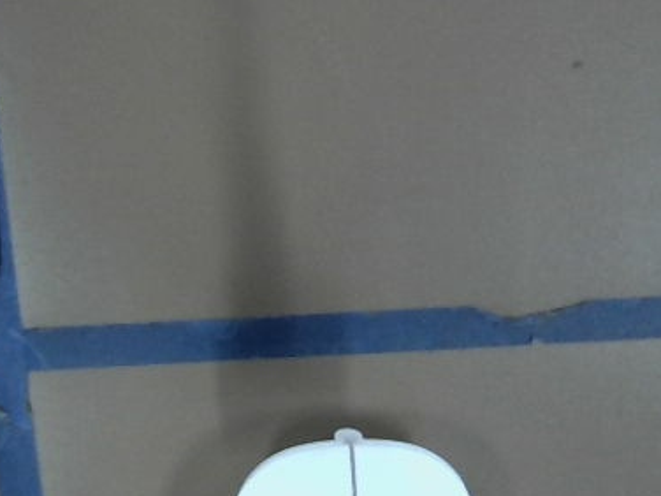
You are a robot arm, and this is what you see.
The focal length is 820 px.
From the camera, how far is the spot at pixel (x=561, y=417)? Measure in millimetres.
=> 191 millimetres
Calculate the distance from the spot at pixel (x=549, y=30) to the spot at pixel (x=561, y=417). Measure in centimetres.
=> 8.6 centimetres
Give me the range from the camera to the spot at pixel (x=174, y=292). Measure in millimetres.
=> 171 millimetres
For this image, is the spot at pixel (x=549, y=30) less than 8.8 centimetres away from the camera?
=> no
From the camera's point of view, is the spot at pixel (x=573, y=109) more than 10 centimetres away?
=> yes
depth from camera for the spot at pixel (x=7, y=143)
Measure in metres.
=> 0.157 metres
